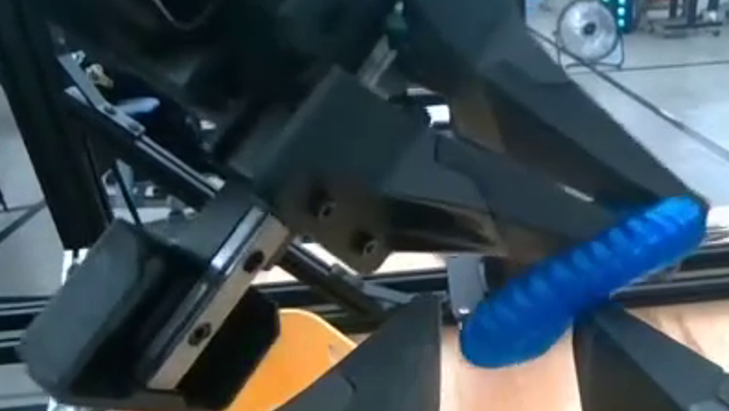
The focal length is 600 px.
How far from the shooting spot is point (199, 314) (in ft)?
0.458

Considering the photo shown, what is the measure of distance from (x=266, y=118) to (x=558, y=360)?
1.377 feet

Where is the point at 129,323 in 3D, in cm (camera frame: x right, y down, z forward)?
(-4.7, 2.4, 12.8)

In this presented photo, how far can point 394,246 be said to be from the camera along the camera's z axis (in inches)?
5.77

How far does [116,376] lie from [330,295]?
1.399 ft

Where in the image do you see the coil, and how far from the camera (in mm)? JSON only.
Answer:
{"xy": [582, 279], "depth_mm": 96}

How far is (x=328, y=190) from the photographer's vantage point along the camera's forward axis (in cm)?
12.5

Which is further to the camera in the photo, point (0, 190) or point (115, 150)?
point (0, 190)

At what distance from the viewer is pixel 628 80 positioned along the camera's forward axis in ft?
12.611

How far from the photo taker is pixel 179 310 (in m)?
0.139

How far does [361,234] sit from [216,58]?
5.1cm

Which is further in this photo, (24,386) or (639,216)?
(24,386)

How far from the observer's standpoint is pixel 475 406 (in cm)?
44.9

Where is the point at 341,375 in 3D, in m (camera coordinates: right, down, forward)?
(-0.003, 0.021, 0.074)

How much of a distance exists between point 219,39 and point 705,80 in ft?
13.869

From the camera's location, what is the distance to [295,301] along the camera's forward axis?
23.73 inches

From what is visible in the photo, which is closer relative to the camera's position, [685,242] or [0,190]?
[685,242]

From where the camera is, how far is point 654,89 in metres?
3.609
